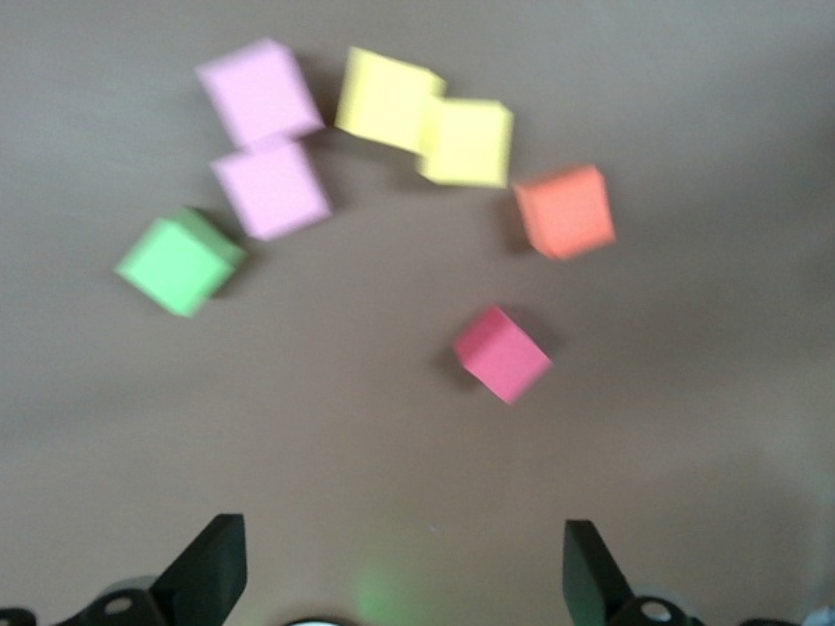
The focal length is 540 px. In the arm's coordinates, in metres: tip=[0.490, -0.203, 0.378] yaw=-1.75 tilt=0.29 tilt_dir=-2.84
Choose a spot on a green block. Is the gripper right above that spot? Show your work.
Green block: pixel (181, 259)
Where the gripper would land: (372, 275)
Offset right in the picture ≈ -0.155 m
Offset up in the picture ≈ 0.035 m
Picture right, in the arm's axes = (cos(yaw), sin(yaw)) = (cos(-1.75), sin(-1.75)) = (-0.178, -0.984)
Picture up, in the arm's axes = (-sin(yaw), cos(yaw)) = (0.984, -0.178)
Move = offset right * picture right + offset up * picture up = -0.155 * (-0.178, -0.984) + 0.035 * (0.984, -0.178) = (0.062, 0.146) m
Goal = tip + move = (0.490, -0.203) + (0.062, 0.146) = (0.552, -0.057) m
Distance to move = sqrt(0.062^2 + 0.146^2) = 0.159 m
Lined up (within 0.02 m)? 0.159 >= 0.02, so no
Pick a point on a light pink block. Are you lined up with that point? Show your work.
Light pink block: pixel (269, 181)
Where the gripper would land: (372, 275)
Offset right in the picture ≈ -0.077 m
Offset up in the picture ≈ 0.094 m
Picture right, in the arm's axes = (cos(yaw), sin(yaw)) = (cos(-1.75), sin(-1.75)) = (-0.178, -0.984)
Picture up, in the arm's axes = (-sin(yaw), cos(yaw)) = (0.984, -0.178)
Move = offset right * picture right + offset up * picture up = -0.077 * (-0.178, -0.984) + 0.094 * (0.984, -0.178) = (0.106, 0.059) m
Goal = tip + move = (0.490, -0.203) + (0.106, 0.059) = (0.596, -0.144) m
Distance to move = sqrt(0.106^2 + 0.059^2) = 0.121 m
Lined up (within 0.02 m)? 0.121 >= 0.02, so no
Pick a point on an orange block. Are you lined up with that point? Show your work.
Orange block: pixel (564, 206)
Where the gripper would land: (372, 275)
Offset right in the picture ≈ 0.166 m
Offset up in the picture ≈ 0.065 m
Picture right, in the arm's axes = (cos(yaw), sin(yaw)) = (cos(-1.75), sin(-1.75)) = (-0.178, -0.984)
Picture up, in the arm's axes = (-sin(yaw), cos(yaw)) = (0.984, -0.178)
Move = offset right * picture right + offset up * picture up = 0.166 * (-0.178, -0.984) + 0.065 * (0.984, -0.178) = (0.034, -0.175) m
Goal = tip + move = (0.490, -0.203) + (0.034, -0.175) = (0.524, -0.378) m
Distance to move = sqrt(0.034^2 + (-0.175)^2) = 0.178 m
Lined up (within 0.02 m)? 0.178 >= 0.02, so no
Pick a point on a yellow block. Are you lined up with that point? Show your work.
Yellow block: pixel (386, 91)
Where the gripper would land: (372, 275)
Offset right in the picture ≈ 0.018 m
Offset up in the picture ≈ 0.157 m
Picture right, in the arm's axes = (cos(yaw), sin(yaw)) = (cos(-1.75), sin(-1.75)) = (-0.178, -0.984)
Picture up, in the arm's axes = (-sin(yaw), cos(yaw)) = (0.984, -0.178)
Move = offset right * picture right + offset up * picture up = 0.018 * (-0.178, -0.984) + 0.157 * (0.984, -0.178) = (0.151, -0.046) m
Goal = tip + move = (0.490, -0.203) + (0.151, -0.046) = (0.641, -0.249) m
Distance to move = sqrt(0.151^2 + (-0.046)^2) = 0.158 m
Lined up (within 0.02 m)? 0.158 >= 0.02, so no
